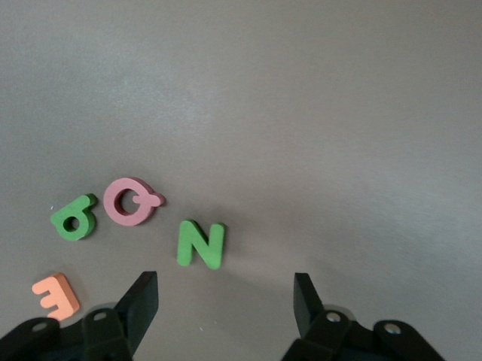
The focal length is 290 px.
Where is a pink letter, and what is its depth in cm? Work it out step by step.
Pixel: (147, 199)
Opposite edges: (111, 217), (147, 184)
Apparent size = sqrt((147 - 111)^2 + (217 - 184)^2) = 49 px
Real size ≈ 3.4 cm
Distance from the camera = focal length * real size / apparent size = 290 * 3.4 / 49 = 20.1 cm
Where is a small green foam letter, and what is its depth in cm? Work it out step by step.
Pixel: (191, 236)
Opposite edges: (178, 242), (222, 246)
Apparent size = sqrt((222 - 178)^2 + (246 - 242)^2) = 44 px
Real size ≈ 3.0 cm
Distance from the camera = focal length * real size / apparent size = 290 * 3.0 / 44 = 19.8 cm
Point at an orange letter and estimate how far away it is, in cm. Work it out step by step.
Pixel: (61, 296)
Opposite edges: (46, 278), (66, 317)
Apparent size = sqrt((66 - 46)^2 + (317 - 278)^2) = 44 px
Real size ≈ 3.2 cm
Distance from the camera = focal length * real size / apparent size = 290 * 3.2 / 44 = 21.1 cm
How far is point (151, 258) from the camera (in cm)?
20.8
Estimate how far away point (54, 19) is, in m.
0.19
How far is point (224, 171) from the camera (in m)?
0.20
